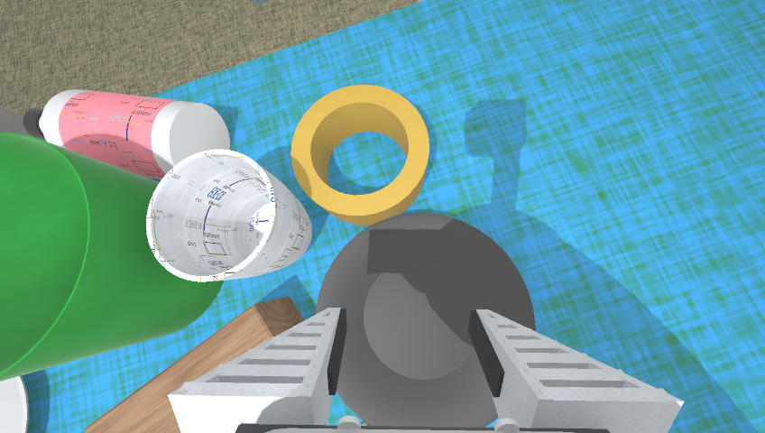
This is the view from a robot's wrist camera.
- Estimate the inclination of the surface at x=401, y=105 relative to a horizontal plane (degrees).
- Approximately 0°
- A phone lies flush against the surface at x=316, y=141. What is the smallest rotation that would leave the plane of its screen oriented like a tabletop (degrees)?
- Approximately 89°
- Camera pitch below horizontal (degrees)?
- Approximately 78°
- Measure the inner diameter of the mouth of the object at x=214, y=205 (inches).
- Approximately 3 inches
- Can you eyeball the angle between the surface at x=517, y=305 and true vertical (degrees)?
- Approximately 69°
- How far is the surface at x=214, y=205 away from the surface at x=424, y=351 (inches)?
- Approximately 8 inches
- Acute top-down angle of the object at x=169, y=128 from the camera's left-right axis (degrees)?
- Approximately 10°
